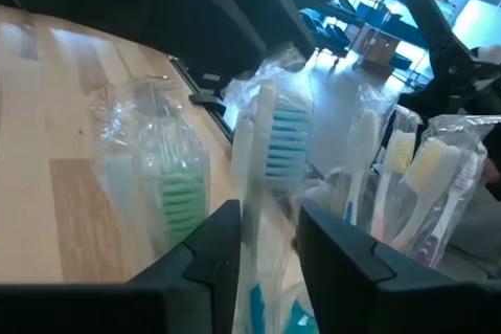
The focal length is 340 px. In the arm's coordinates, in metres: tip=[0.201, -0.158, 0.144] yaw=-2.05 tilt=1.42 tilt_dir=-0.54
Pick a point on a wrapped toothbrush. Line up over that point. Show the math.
Wrapped toothbrush: at (265, 156)
Where the gripper would land: (272, 207)
Gap right in the image: about -0.009 m
Gap up in the image: about 0.000 m
Image right, in the arm's axes = (cos(yaw), sin(yaw)) = (cos(-2.05), sin(-2.05)) = (-0.461, -0.887)
Image up, in the arm's axes = (-sin(yaw), cos(yaw)) = (0.887, -0.461)
Move = gap right * image right + gap up * image up = -0.009 * (-0.461, -0.887) + 0.000 * (0.887, -0.461) = (0.004, 0.008) m
Target = tip + move = (0.201, -0.158) + (0.004, 0.008) = (0.205, -0.150) m
Length of the move = sqrt(0.004^2 + 0.008^2) = 0.009 m
Lined up before moving (within 0.02 m)? 0.009 < 0.02, so yes
